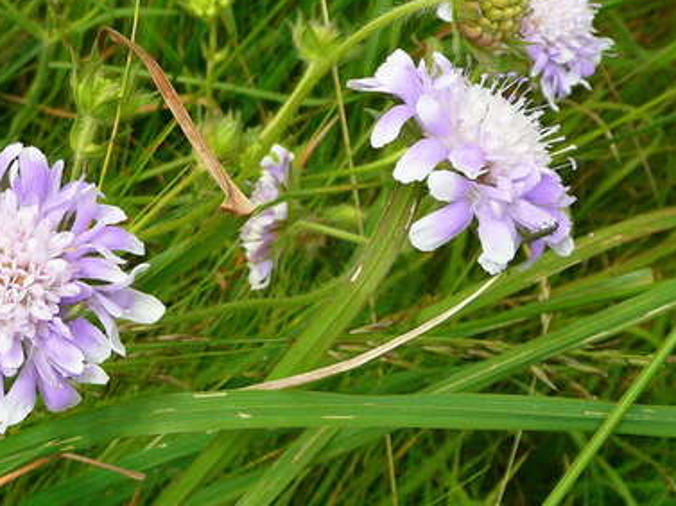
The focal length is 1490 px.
[request] Give your best guess for how wide the dry straw stem at x=375, y=350 is. In cm, please.
[reply] I'd estimate 0.1cm.
[request] What distance is the flower center florets at x=4, y=270 from the camera at? In cm, please.
[reply] 16.0cm, roughly.
